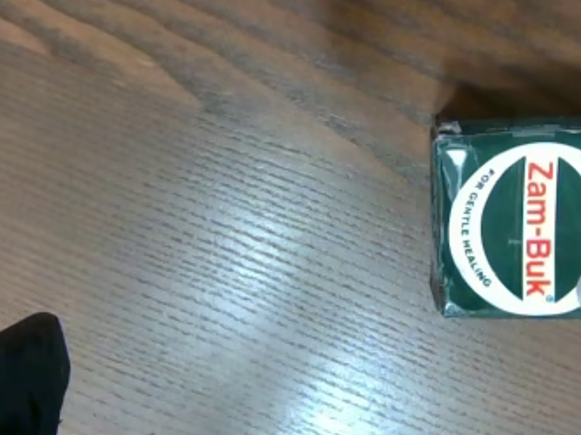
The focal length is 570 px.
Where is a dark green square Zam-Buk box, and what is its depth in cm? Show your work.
Position in the image: (536, 179)
Edge pixels: (539, 121), (539, 316)
Apparent size = 316 - 121 = 195 px
Real size ≈ 6.1 cm
Depth = focal length × real size / apparent size = 570 × 6.1 / 195 = 17.8 cm
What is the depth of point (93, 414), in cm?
23.6
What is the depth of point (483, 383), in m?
0.214
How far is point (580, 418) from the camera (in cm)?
21.3
